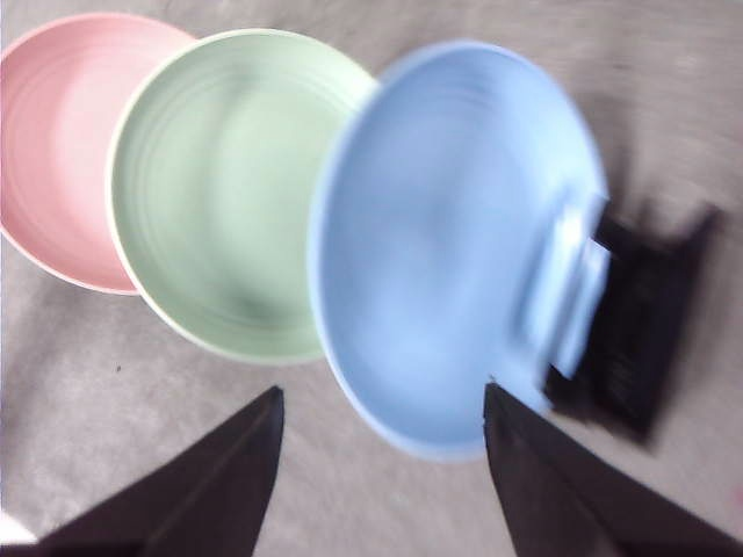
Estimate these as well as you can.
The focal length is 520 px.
- Tool tip up/down in camera frame to the pink plate at (x=71, y=74): Up
- forward gap from the jaw tips along the gripper's pointing direction to the pink plate at (x=71, y=74): 11.6 in
- tool tip to the pale green plate at (x=221, y=145): 9.6 in
